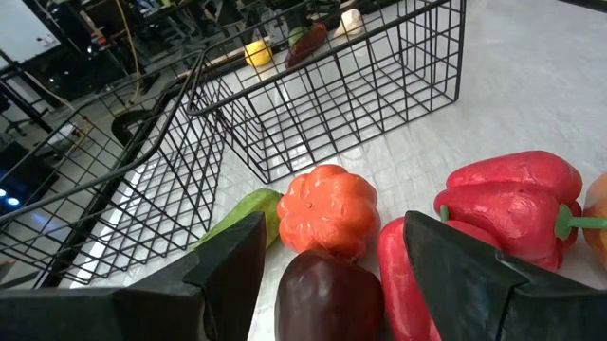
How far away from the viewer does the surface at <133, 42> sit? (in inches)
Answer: Approx. 143.7 in.
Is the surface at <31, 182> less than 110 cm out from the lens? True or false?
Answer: False.
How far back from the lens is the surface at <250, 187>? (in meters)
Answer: Approx. 0.372 m.
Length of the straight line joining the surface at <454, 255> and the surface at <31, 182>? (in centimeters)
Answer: Approx. 331.7 cm.
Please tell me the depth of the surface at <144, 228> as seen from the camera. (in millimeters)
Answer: Approx. 388 mm.
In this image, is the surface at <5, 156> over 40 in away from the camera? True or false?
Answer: True.
